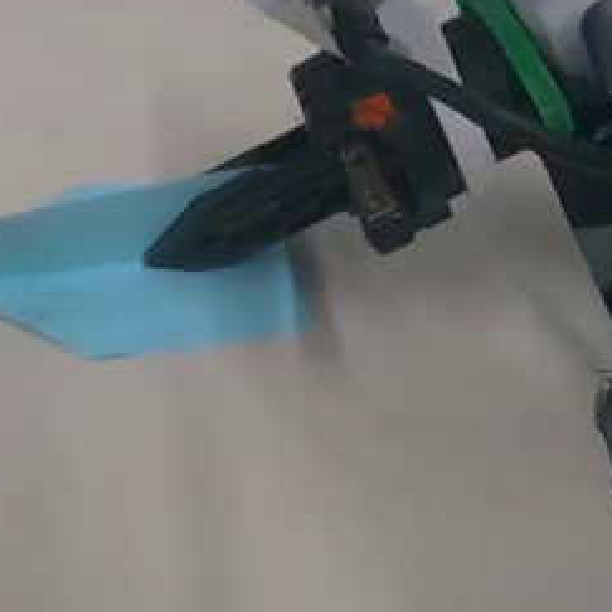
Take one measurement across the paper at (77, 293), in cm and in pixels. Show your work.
True size ≈ 5.3 cm
Opposite edges: (66, 197), (85, 355)
Apparent size = √((85 − 66)² + (355 − 197)²) = 159 px
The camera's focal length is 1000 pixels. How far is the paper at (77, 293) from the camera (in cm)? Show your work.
Distance = focal length × true size ÷ apparent size = 1000 × 5.3 ÷ 159 = 33.3 cm
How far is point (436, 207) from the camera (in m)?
0.283
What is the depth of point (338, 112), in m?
0.292
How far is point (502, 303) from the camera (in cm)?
33.4
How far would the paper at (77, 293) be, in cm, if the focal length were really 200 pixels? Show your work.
Distance = focal length × true size ÷ apparent size = 200 × 5.3 ÷ 159 = 6.7 cm
